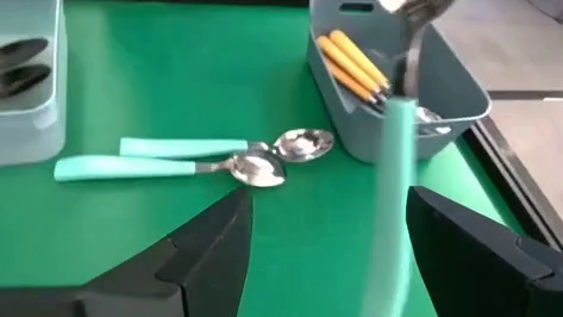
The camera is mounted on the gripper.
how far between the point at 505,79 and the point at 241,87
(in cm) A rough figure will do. 207
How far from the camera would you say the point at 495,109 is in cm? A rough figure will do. 186
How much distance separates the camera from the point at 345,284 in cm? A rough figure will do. 31
